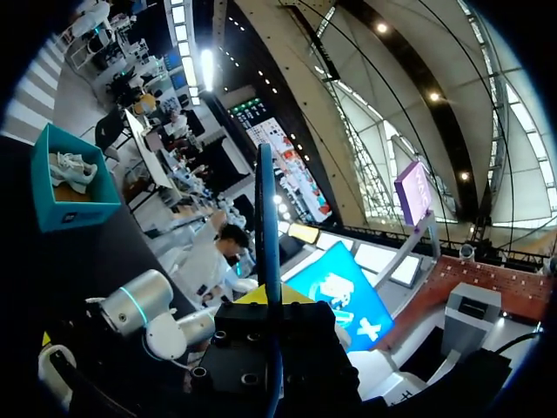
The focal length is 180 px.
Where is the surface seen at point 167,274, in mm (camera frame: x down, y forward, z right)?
(343, 860, -611)

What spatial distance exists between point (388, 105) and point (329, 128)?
7.357ft

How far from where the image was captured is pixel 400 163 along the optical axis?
4.296m

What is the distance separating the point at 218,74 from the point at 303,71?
331.6 centimetres

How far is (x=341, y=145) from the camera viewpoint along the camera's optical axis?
18.396ft

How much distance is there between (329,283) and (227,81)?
24.428 feet

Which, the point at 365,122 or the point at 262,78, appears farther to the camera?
the point at 262,78

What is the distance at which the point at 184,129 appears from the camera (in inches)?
181.87

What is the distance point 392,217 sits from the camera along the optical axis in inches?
182.37

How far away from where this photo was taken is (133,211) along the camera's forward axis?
2.003 metres

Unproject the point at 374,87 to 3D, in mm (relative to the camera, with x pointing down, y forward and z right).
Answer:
(-3390, 3580, 2638)

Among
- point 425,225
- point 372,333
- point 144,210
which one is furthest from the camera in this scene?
point 144,210

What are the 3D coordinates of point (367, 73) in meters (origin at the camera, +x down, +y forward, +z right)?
(-3.731, 3.406, 2.428)

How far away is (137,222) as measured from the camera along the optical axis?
6.863 feet

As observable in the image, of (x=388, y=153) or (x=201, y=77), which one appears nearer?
(x=388, y=153)

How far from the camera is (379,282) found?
1667 mm

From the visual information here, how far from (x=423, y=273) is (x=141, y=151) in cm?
411.5

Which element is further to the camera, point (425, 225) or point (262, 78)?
point (262, 78)

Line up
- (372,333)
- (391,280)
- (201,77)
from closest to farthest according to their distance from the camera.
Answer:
(372,333)
(391,280)
(201,77)

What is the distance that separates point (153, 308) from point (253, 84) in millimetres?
7711

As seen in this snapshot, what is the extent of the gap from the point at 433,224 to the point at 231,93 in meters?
7.284

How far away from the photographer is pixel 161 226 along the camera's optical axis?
2.218 meters

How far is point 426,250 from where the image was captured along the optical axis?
263.6 centimetres
